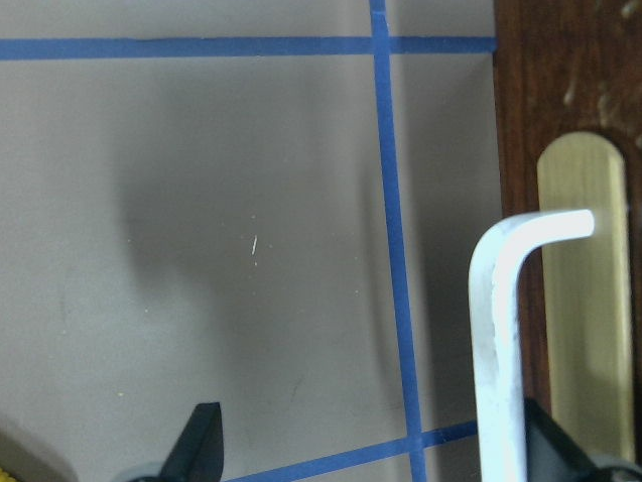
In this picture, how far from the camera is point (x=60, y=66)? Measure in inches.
8.9 inches
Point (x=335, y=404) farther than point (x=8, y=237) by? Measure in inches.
2.0 inches
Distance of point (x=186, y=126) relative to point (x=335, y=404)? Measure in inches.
7.0 inches
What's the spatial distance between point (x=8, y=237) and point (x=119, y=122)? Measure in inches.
3.0 inches
